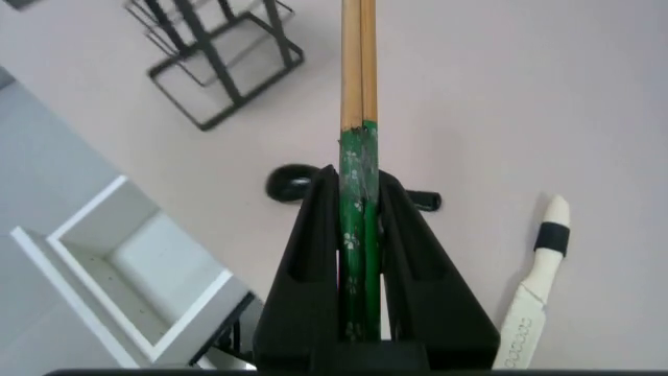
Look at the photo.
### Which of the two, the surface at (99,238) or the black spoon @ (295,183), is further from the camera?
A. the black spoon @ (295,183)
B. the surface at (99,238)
B.

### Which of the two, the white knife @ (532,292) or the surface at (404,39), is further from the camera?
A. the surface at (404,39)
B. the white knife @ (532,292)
A.

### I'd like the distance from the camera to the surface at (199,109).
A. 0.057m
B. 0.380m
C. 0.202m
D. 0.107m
B.

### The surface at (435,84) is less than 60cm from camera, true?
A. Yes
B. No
A.

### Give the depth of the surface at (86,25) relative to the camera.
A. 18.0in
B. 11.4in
A.

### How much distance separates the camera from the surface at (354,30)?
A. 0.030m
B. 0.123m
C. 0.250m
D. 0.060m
B.

